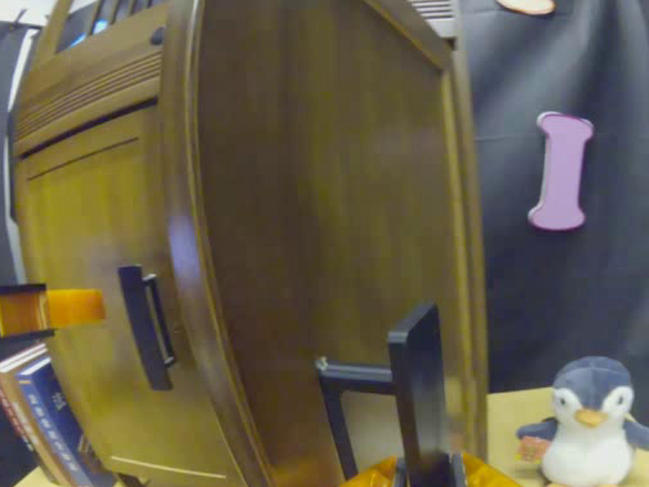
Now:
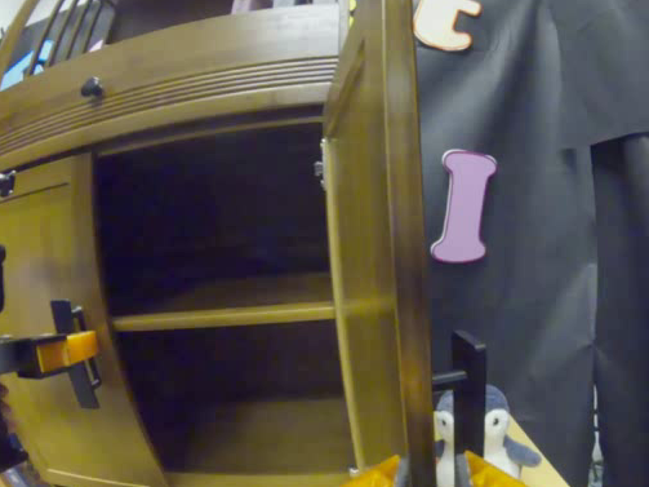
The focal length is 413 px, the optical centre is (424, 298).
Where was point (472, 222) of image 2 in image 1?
[571, 188]
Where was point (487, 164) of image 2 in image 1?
[583, 128]
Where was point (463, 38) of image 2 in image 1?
[545, 2]
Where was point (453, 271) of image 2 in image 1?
[552, 240]
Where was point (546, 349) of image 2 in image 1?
[645, 326]
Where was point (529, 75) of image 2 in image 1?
[615, 40]
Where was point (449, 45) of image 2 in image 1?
[532, 9]
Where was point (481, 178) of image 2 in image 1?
[578, 143]
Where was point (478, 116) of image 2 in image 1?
[570, 80]
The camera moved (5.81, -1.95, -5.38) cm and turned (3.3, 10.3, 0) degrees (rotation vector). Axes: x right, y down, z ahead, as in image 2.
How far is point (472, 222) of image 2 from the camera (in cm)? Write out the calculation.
In image 1: (571, 188)
Lens distortion: too large to triangulate
Depth: about 106.8 cm
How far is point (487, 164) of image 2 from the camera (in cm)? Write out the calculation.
In image 1: (583, 128)
Lens distortion: too large to triangulate
Depth: about 103.3 cm
